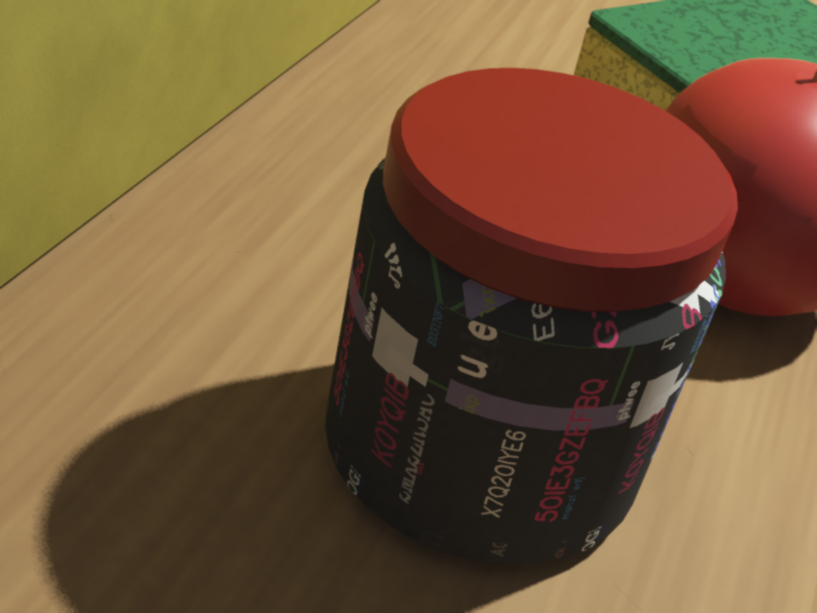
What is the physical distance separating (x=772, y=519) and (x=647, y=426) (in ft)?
0.235

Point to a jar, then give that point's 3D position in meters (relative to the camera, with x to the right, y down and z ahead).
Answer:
(522, 311), at (0.023, 0.001, 0.246)

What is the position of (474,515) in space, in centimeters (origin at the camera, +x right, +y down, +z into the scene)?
(1.5, 4.8, 27.9)

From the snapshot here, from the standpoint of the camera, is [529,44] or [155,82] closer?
[155,82]

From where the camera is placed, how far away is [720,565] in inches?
12.14

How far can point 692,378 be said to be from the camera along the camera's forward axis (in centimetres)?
36.5

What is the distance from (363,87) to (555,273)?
0.247 meters

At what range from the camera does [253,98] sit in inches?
17.66

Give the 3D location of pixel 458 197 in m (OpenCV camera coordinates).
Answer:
(0.010, -0.022, 0.245)

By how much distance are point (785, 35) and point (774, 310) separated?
160mm

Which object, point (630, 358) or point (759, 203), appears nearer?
point (630, 358)

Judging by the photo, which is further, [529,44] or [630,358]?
[529,44]

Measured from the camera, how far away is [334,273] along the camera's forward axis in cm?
37.5

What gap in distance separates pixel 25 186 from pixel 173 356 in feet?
0.201

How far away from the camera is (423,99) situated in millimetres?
274

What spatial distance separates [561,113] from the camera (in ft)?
0.916

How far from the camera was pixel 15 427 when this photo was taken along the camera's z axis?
1.000 feet

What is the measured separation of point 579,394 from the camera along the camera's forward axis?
0.255 m
